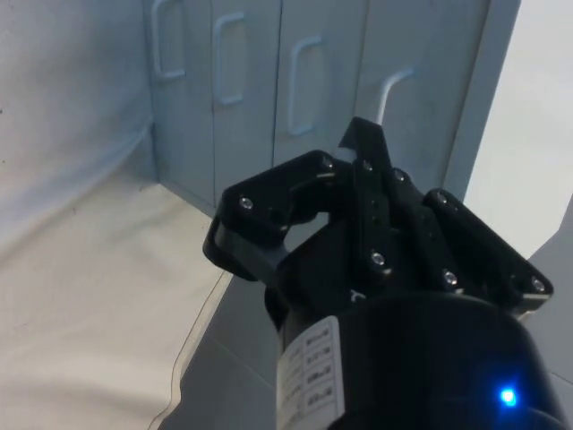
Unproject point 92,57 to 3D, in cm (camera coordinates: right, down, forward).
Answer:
(-17.2, -14.7, 48.3)

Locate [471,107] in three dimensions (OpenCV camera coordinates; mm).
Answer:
(102, -65, 305)

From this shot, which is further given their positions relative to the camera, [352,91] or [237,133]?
[237,133]

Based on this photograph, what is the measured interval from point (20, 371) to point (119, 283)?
13.2 cm

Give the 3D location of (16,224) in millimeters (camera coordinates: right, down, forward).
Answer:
(-245, 0, 496)

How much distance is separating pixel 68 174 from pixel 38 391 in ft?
0.846

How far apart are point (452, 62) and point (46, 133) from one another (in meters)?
0.351

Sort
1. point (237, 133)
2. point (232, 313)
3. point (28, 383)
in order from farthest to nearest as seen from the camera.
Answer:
1. point (232, 313)
2. point (28, 383)
3. point (237, 133)

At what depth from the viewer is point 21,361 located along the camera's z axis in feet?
1.866

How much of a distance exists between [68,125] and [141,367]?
13.84 inches

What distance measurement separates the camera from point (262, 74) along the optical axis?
1.383ft

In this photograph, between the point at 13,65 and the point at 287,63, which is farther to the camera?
the point at 13,65

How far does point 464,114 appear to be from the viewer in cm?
31.0

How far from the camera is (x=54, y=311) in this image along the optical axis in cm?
57.2

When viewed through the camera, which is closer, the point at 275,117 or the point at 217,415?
the point at 275,117

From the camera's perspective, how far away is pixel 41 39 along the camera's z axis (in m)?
0.445

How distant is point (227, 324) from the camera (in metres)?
1.480

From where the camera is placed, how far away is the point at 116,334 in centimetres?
65.6

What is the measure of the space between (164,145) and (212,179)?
0.078 metres

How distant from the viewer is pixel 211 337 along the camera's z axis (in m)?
1.529

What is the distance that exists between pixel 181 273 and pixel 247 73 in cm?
33.4

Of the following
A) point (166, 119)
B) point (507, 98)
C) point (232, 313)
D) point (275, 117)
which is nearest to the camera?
point (507, 98)

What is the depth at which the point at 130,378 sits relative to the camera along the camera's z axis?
70.4cm
